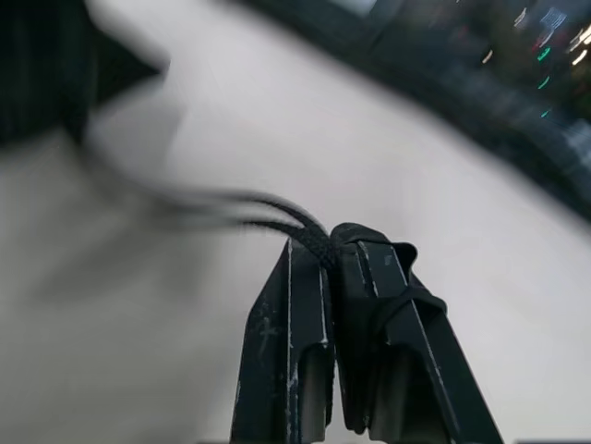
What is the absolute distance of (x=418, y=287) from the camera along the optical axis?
0.069m

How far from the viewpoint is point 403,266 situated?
0.237 feet

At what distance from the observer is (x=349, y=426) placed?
0.071 metres

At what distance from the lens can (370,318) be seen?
2.50 inches

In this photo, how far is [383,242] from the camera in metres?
0.078

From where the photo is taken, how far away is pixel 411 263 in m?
0.074

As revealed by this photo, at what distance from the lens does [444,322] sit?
0.211 feet

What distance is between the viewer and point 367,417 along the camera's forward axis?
0.223 ft
